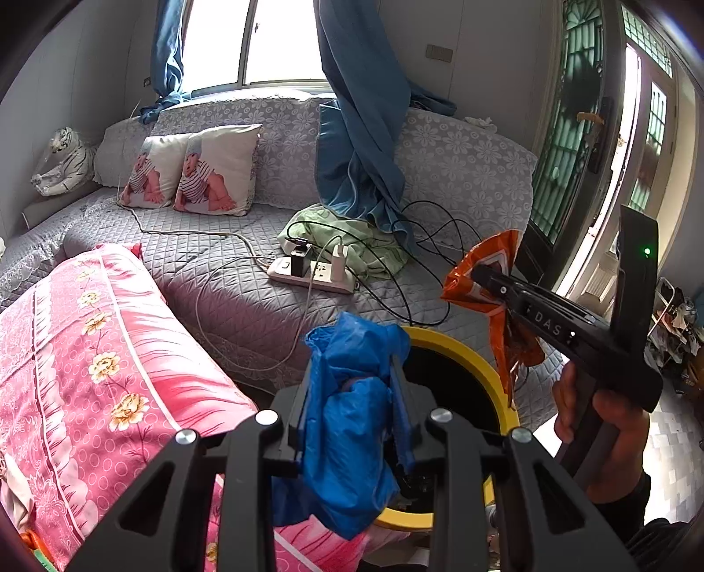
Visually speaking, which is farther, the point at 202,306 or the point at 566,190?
the point at 566,190

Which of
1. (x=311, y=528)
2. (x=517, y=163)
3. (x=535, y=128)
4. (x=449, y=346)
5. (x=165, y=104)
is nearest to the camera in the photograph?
(x=311, y=528)

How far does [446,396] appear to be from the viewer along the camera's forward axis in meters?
0.377

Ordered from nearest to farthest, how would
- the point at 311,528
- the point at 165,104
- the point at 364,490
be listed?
the point at 364,490, the point at 311,528, the point at 165,104

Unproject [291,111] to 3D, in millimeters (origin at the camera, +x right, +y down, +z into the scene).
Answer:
(-255, -779, 909)

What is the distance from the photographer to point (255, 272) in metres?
0.616

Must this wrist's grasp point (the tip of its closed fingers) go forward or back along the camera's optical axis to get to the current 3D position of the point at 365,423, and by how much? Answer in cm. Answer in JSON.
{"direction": "back", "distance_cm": 4.6}

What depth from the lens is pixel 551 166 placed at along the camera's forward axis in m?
0.902

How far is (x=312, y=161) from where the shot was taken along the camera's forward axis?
0.923m

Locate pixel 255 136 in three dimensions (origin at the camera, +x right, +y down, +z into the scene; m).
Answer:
(-0.372, -0.629, 0.859)

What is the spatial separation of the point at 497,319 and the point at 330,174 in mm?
791

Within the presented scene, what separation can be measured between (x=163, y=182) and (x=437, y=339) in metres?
1.250

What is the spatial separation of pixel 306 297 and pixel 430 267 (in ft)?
1.281

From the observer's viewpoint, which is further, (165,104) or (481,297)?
(165,104)

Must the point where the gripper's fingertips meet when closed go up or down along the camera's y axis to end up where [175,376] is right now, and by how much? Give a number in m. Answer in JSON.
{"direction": "down", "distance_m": 0.051}

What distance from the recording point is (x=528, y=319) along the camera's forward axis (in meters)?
0.146

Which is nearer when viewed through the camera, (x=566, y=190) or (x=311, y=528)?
(x=311, y=528)

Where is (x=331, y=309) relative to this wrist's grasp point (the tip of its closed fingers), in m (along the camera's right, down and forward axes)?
(-0.043, -0.015, 0.417)

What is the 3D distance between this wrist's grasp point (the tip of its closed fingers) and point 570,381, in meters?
0.165

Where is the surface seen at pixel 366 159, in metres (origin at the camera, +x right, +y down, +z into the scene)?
(0.044, -0.443, 0.777)

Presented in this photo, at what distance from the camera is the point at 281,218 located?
0.938 m

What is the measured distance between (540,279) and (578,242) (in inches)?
10.69

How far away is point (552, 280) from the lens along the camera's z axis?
863 mm

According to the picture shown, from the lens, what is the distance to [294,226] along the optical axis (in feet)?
2.350

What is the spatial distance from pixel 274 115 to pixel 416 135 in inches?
23.44

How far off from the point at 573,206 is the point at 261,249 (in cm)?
112.1

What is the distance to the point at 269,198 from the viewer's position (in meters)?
1.013
